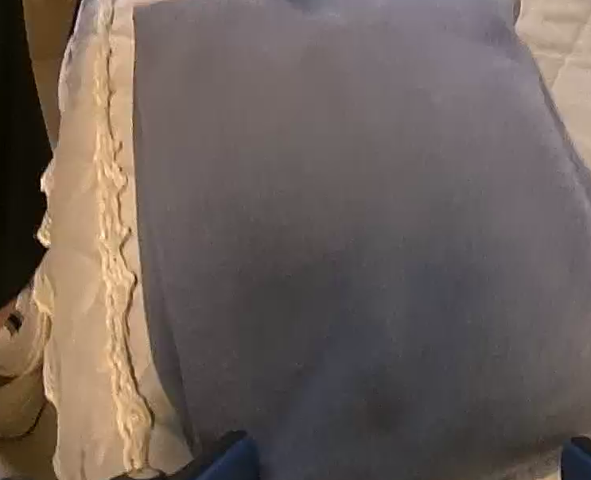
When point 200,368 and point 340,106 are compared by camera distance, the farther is point 340,106.
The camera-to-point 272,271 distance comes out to 0.192 meters.
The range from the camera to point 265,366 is 0.171 meters.
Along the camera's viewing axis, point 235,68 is 0.264 meters out.
